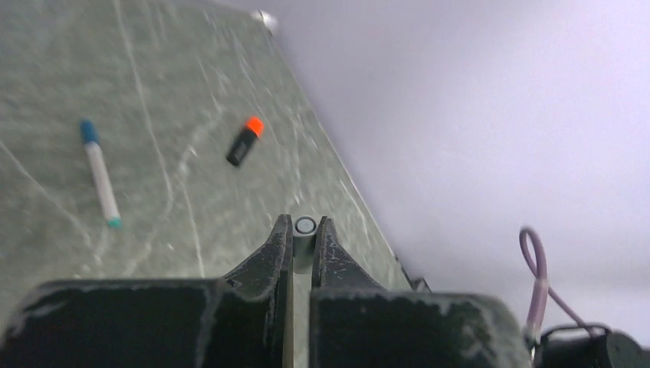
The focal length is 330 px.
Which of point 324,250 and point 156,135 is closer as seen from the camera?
point 324,250

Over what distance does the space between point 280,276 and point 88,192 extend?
348mm

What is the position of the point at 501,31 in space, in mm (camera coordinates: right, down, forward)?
(311, -271, 575)

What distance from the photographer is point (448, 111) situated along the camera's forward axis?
65.7cm

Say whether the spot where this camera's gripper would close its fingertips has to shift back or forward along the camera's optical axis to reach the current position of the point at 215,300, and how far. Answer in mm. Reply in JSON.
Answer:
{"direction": "back", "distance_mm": 111}

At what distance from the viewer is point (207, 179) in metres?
0.457

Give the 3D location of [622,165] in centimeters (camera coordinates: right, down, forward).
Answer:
(50.0, -3.4, 54.8)

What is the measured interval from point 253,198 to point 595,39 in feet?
1.944

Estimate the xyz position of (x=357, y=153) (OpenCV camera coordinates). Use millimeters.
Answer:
(79, -76, 782)

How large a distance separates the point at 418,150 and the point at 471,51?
0.695ft

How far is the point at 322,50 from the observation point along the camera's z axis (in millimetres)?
751

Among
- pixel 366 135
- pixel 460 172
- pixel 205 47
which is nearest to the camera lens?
pixel 205 47

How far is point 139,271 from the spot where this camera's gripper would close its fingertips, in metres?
0.282

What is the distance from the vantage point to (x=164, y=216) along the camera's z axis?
0.390m

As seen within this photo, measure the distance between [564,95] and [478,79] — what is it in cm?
14.1

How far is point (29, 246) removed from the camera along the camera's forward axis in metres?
0.289

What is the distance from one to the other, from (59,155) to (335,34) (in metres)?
0.575

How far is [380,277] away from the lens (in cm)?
66.9

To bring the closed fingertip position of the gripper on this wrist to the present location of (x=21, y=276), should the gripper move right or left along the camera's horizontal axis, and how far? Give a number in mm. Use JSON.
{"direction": "left", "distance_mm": 251}

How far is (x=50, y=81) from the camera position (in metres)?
0.356

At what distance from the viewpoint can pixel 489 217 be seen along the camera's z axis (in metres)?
0.678

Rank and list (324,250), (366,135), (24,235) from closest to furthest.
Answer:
(324,250) < (24,235) < (366,135)

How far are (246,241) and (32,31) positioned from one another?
344mm

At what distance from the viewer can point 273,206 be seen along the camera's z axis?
52.9cm

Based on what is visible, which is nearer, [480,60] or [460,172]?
[480,60]

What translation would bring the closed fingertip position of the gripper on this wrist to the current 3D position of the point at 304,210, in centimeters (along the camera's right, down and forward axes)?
(-2.8, 2.5, 43.3)

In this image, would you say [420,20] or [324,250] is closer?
[324,250]
